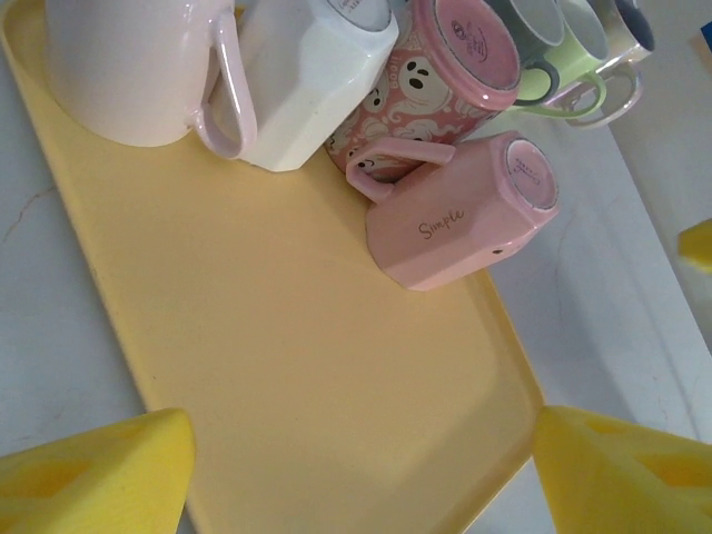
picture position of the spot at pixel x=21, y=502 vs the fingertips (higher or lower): Lower.
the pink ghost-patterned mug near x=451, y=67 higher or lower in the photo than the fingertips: Higher.
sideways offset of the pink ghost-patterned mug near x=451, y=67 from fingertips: Right: 1.9 inches.
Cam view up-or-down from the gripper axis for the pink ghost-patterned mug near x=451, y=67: Up.
